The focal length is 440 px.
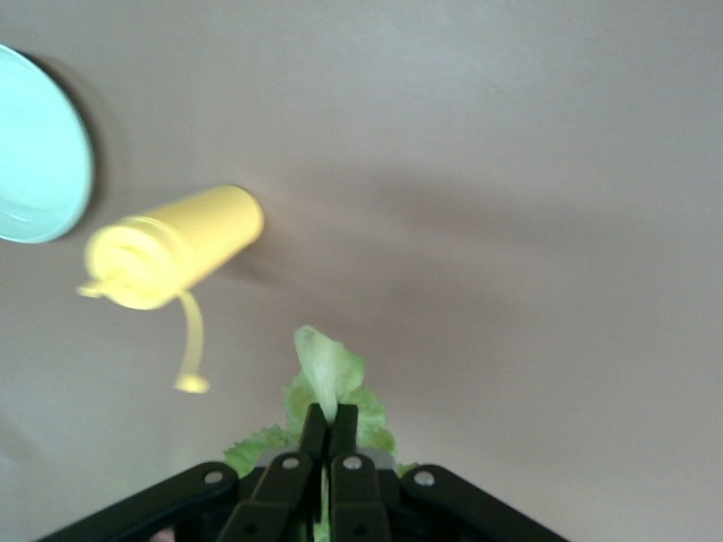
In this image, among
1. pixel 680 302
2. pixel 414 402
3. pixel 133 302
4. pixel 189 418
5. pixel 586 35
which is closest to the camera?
pixel 133 302

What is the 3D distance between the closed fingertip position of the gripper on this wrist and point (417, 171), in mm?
291

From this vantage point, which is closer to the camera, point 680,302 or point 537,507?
point 680,302

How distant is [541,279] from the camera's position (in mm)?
420

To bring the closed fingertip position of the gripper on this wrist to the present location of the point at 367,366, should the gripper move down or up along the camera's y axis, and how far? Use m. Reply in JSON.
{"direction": "down", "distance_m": 0.044}

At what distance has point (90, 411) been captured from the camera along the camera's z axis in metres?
0.582

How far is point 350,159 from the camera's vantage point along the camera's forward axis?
0.410 metres

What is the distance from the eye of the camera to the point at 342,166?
413 mm

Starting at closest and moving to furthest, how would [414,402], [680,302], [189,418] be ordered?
[680,302] < [414,402] < [189,418]

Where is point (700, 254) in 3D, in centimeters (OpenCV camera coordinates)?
(30.2, -1.7, 38.9)

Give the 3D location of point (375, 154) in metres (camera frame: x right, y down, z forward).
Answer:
(0.010, -0.110, 0.405)

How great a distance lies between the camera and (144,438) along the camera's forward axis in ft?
1.916

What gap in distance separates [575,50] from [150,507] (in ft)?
1.337

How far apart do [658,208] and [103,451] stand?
0.730 metres

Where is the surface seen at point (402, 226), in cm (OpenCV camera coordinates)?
(3.7, -4.5, 42.4)

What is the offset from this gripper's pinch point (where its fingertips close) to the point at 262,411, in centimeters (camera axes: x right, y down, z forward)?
(-11.4, 11.0, 37.0)

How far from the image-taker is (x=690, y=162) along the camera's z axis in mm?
365

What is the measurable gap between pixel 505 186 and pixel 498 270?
81mm

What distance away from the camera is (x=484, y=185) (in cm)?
39.9

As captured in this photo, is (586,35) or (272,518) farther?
(586,35)

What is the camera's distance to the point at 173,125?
1.397 ft

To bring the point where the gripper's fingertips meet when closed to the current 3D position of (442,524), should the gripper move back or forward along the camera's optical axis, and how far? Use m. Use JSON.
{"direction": "back", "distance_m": 0.064}

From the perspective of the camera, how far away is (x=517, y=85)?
366mm

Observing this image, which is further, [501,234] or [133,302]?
[501,234]

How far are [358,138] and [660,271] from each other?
0.998ft

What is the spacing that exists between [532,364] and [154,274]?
1.204 feet

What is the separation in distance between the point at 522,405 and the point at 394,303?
0.594 ft
